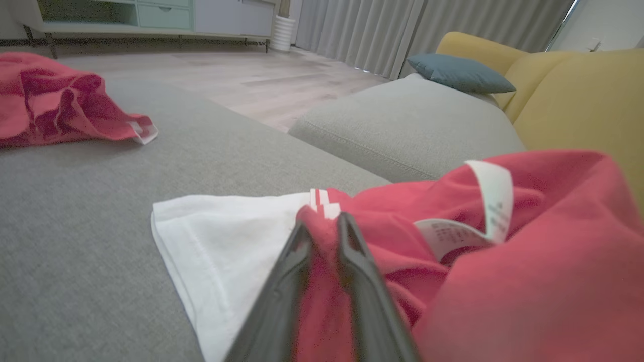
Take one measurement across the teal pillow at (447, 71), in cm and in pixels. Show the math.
Physical size ≈ 55.4 cm
Edges: (411, 65), (510, 83)
Apparent size = √((510 - 411)² + (83 - 65)²) = 101 px
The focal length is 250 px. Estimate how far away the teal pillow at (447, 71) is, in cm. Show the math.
Depth = focal length × physical size / apparent size = 250 × 55.4 / 101 = 137.1 cm
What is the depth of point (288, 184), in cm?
23.0
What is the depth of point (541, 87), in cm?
102.3
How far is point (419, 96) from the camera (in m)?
0.809
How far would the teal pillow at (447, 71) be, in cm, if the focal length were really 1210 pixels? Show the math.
Depth = focal length × physical size / apparent size = 1210 × 55.4 / 101 = 663.7 cm
